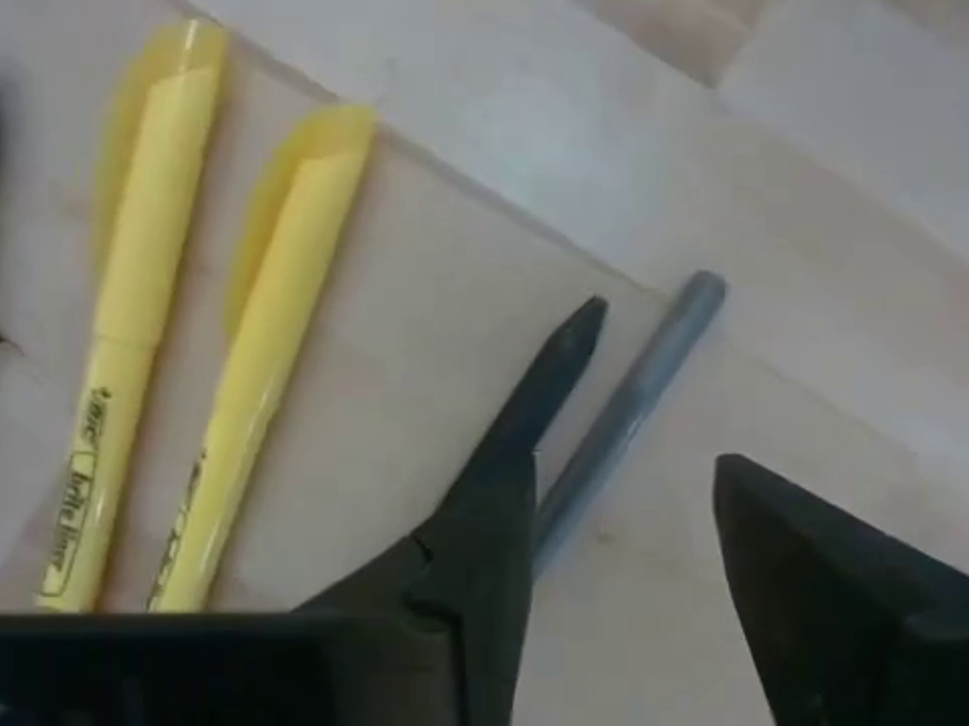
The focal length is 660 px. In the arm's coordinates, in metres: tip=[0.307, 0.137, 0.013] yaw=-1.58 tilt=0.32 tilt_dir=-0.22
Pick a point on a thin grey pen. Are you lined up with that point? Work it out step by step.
Thin grey pen: pixel (588, 470)
Spot straight below the gripper: (610, 454)
Error right in the picture ~ -0.005 m
Error up in the picture ~ -0.003 m
Picture right, in the arm's axes = (cos(yaw), sin(yaw)) = (cos(-1.58), sin(-1.58)) = (-0.009, -1.000)
Picture up, in the arm's axes = (-sin(yaw), cos(yaw)) = (1.000, -0.009)
Move = error right * picture right + error up * picture up = -0.005 * (-0.009, -1.000) + (-0.003) * (1.000, -0.009) = (-0.003, 0.005) m
Target = tip + move = (0.307, 0.137) + (-0.003, 0.005) = (0.304, 0.142) m
Distance to move = sqrt((-0.003)**2 + 0.005**2) = 0.006 m
Lined up (within 0.02 m)? 0.006 < 0.02, so yes
